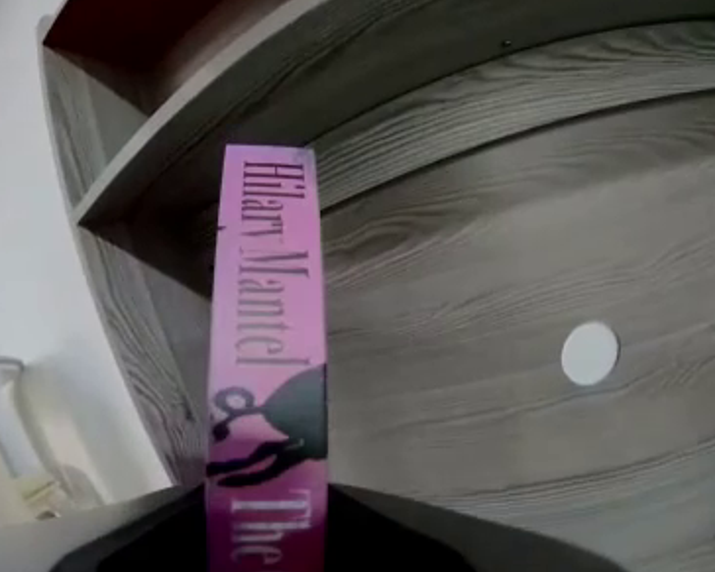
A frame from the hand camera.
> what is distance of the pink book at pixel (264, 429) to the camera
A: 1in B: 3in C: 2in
B
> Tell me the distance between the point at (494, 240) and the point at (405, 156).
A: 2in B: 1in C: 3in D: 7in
C
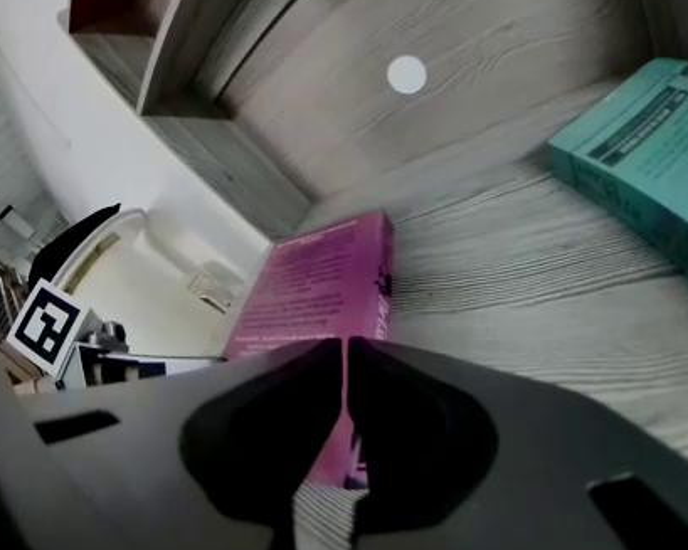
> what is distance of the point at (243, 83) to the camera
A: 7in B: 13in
B
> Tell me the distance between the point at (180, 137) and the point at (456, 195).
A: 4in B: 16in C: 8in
B
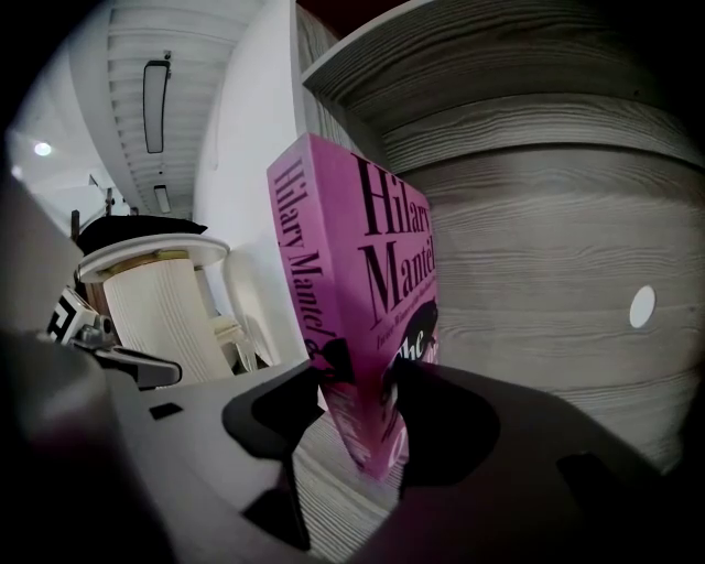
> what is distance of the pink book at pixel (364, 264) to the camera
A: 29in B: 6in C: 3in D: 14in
C
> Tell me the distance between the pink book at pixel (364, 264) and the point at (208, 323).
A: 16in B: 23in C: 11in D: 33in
B
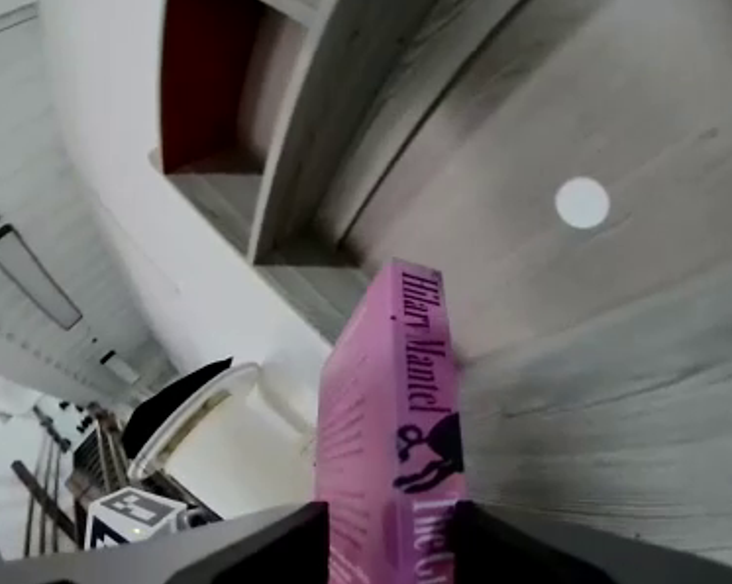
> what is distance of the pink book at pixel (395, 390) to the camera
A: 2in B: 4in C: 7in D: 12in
B
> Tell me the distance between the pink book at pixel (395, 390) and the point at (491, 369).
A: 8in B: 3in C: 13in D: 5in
C
